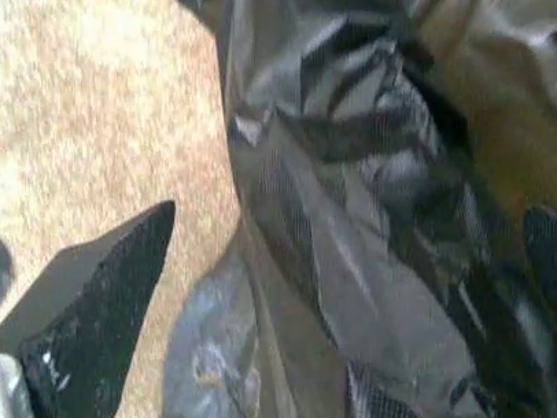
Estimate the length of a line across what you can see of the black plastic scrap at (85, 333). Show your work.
Actual span: about 2.8 cm
Opposite edges: (12, 309), (133, 349)
Apparent span = sqrt((133 - 12)^2 + (349 - 309)^2) = 127 px
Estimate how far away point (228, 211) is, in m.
0.393
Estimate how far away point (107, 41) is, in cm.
40.2
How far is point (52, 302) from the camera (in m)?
0.083
